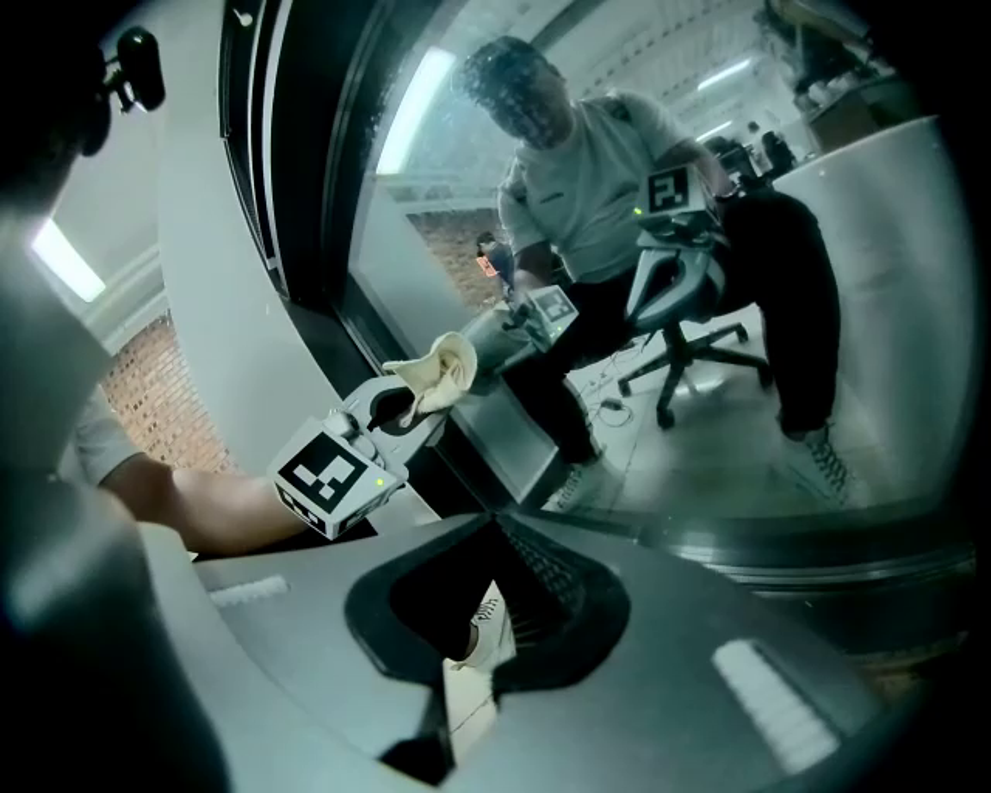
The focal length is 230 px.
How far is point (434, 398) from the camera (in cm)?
23.8
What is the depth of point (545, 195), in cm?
47.6
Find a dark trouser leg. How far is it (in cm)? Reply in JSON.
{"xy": [538, 381], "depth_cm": 60.0}
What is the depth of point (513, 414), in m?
0.754
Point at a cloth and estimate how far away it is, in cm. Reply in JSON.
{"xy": [438, 378], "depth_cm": 23.4}
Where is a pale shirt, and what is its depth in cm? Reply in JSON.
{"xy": [579, 186], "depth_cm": 42.4}
